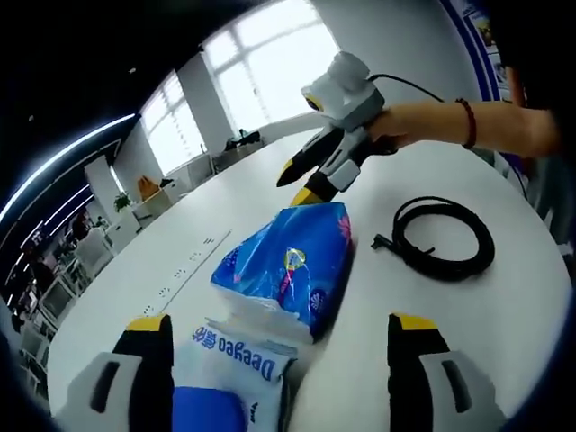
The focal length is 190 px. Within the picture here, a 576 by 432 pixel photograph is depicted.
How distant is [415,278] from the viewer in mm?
142

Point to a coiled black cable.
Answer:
(445,238)

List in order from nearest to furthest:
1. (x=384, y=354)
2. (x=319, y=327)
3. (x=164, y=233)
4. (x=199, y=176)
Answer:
(x=384, y=354), (x=319, y=327), (x=164, y=233), (x=199, y=176)

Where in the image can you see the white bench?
(467, 307)

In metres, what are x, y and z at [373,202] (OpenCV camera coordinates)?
(0.134, -0.038, 0.265)

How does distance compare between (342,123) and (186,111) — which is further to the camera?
(186,111)

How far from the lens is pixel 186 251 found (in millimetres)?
342

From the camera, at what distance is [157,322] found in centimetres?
7.3

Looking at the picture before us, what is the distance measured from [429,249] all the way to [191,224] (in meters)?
0.502

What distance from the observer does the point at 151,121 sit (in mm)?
2913

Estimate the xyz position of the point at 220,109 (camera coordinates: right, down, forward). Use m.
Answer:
(-0.956, -1.750, 2.305)

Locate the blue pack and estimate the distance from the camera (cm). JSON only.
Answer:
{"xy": [287, 268], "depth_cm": 14.4}

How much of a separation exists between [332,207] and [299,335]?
121 millimetres

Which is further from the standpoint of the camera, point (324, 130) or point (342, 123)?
point (324, 130)

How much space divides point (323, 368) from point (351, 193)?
275 mm

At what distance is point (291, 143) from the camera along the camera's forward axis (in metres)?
1.056

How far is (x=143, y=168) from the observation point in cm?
367.9

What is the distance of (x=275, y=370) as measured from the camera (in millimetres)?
100

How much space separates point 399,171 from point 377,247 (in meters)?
0.229

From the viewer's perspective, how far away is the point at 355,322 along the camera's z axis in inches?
5.30
